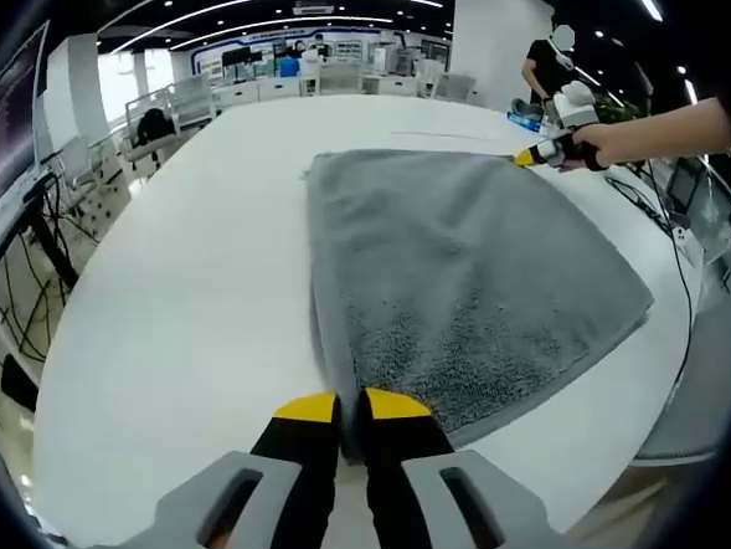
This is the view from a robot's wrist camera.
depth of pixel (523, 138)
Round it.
60 cm
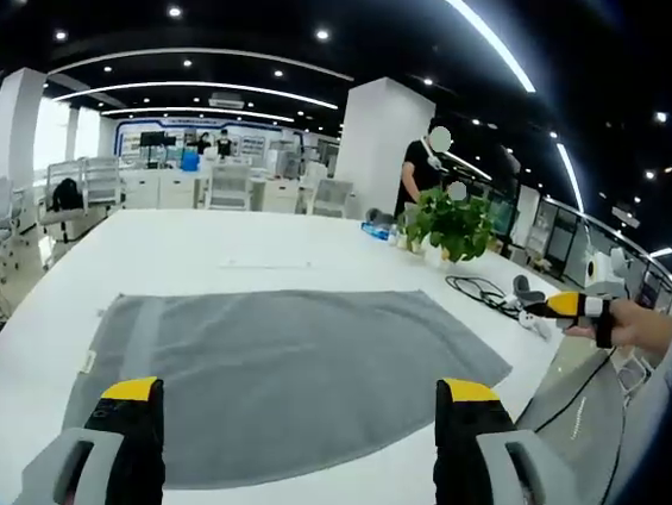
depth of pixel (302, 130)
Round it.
618 cm
